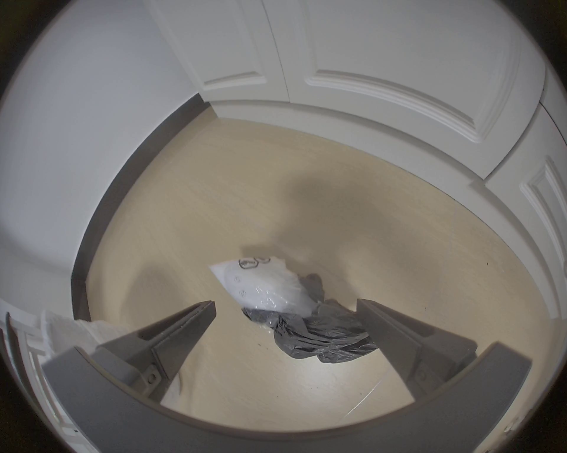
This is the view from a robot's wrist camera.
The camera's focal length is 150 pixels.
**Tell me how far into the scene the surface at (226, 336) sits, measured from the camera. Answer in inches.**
8.4in.

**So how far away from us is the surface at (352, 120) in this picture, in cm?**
About 23.9cm.

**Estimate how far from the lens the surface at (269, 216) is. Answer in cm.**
The depth is 28.3cm.

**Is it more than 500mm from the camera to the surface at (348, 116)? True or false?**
false

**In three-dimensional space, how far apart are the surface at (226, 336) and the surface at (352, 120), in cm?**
Roughly 44.7cm in a straight line.

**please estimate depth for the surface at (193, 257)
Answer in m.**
Around 0.285m.

